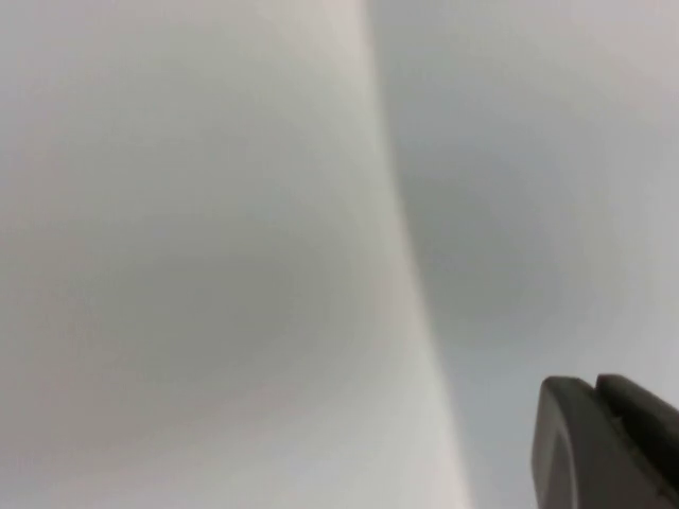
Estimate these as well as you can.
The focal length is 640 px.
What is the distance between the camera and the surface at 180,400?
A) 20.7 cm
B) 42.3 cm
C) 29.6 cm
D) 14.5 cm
A
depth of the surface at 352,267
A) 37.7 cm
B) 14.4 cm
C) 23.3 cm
C
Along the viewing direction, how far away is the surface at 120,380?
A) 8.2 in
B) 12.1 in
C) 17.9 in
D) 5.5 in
A
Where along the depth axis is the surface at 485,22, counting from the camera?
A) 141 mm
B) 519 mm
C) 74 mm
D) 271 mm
D
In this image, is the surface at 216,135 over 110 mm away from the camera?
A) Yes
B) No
A
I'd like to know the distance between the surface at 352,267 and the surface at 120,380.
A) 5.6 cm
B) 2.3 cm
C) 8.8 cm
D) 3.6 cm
C
